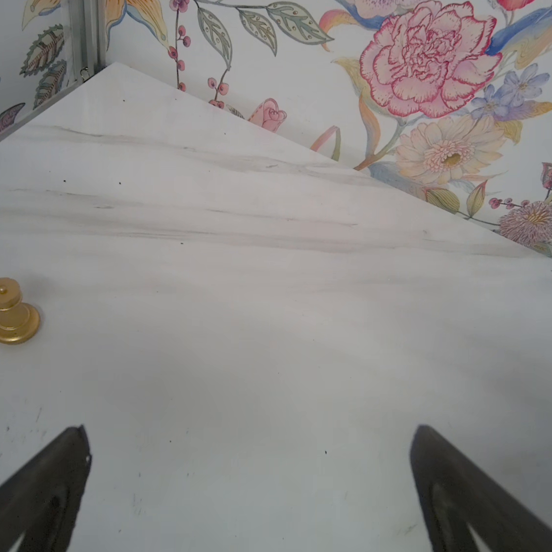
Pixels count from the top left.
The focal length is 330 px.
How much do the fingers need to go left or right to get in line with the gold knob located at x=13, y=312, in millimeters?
left 154
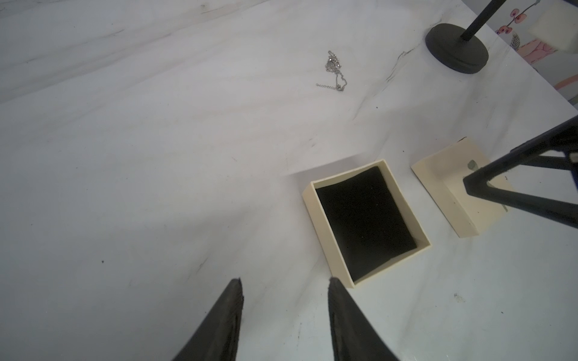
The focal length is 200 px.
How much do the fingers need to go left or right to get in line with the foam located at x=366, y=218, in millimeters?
right 77
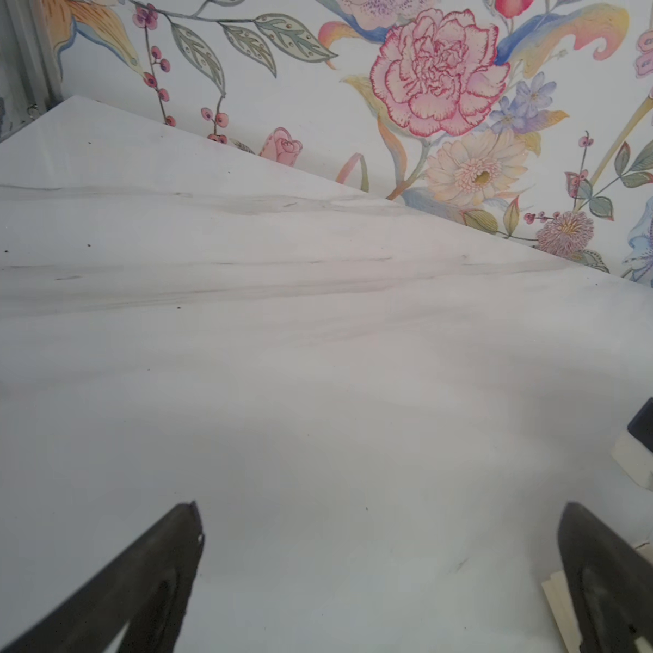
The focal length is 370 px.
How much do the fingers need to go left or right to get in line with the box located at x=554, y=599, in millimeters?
right 121
